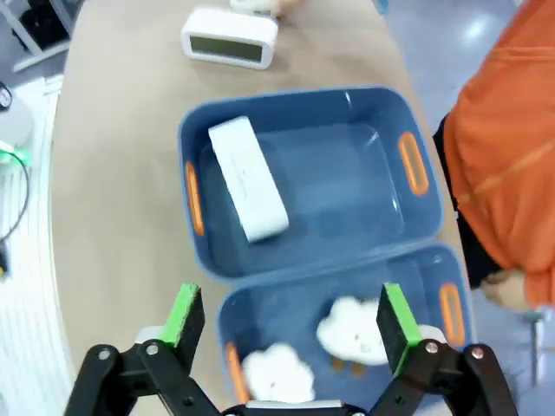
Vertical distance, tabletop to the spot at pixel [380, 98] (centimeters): 7.4
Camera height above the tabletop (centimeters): 39.8
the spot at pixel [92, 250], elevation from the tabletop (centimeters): 0.0
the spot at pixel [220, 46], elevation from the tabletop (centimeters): 4.1
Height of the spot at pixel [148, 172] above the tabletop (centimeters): 0.0
